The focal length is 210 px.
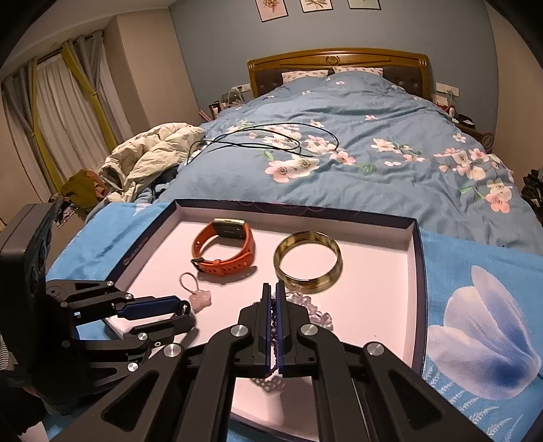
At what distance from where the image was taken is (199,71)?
2.179 meters

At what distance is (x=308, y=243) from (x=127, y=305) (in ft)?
0.588

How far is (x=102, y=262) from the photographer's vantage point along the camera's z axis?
0.260 metres

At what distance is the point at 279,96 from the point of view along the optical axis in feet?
5.123

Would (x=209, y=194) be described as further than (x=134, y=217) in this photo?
Yes

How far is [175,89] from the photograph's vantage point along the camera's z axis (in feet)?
7.045

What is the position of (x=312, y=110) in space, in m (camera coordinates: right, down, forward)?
(0.184, -0.499, 0.858)

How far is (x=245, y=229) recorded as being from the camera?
21.4cm

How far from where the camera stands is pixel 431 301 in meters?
0.131

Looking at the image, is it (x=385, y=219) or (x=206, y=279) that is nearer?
(x=385, y=219)

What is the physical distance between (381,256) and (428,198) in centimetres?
33.3

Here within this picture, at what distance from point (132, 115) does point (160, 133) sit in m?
1.841

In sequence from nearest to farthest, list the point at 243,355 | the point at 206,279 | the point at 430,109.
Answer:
the point at 243,355 < the point at 206,279 < the point at 430,109

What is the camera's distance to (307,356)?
0.216ft

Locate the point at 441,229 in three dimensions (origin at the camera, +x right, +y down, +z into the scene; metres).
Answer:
(0.300, 0.008, 0.289)

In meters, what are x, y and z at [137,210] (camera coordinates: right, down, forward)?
(-0.260, -0.026, 0.357)

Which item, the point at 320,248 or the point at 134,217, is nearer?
the point at 320,248

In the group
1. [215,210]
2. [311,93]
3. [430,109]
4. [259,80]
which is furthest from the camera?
[259,80]

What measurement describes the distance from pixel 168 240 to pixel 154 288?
0.078 metres

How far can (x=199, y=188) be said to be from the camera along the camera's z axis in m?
0.496

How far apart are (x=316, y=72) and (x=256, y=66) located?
0.705m

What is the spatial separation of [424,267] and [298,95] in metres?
1.443

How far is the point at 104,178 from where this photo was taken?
59.4 cm
